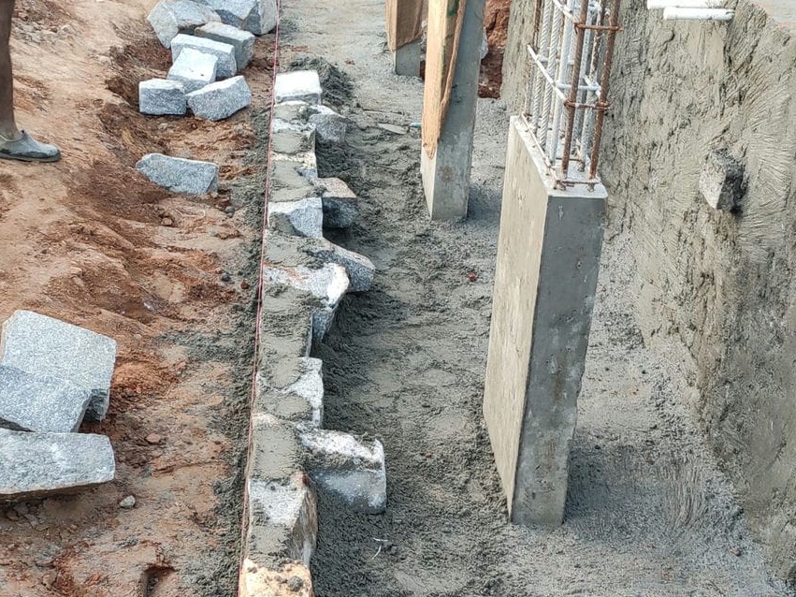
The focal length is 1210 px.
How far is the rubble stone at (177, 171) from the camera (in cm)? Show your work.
Edges: (136, 168), (218, 181)
True span ≈ 34.9 cm
Span in the image = sqrt((218 - 136)^2 + (181 - 168)^2) = 83 px
Depth = focal length * true span / span in the image = 1210 * 34.9 / 83 = 508.8 cm
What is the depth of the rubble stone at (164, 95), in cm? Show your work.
Edges: (138, 89), (190, 90)
True span ≈ 26.9 cm
Span in the image = sqrt((190 - 138)^2 + (90 - 89)^2) = 52 px
Depth = focal length * true span / span in the image = 1210 * 26.9 / 52 = 625.9 cm
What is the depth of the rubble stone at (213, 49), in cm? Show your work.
Edges: (171, 47), (238, 65)
True span ≈ 37.8 cm
Span in the image = sqrt((238 - 171)^2 + (65 - 47)^2) = 69 px
Depth = focal length * true span / span in the image = 1210 * 37.8 / 69 = 662.9 cm
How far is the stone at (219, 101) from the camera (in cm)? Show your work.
Edges: (189, 109), (250, 89)
True span ≈ 31.8 cm
Span in the image = sqrt((250 - 189)^2 + (109 - 89)^2) = 64 px
Depth = focal length * true span / span in the image = 1210 * 31.8 / 64 = 601.2 cm
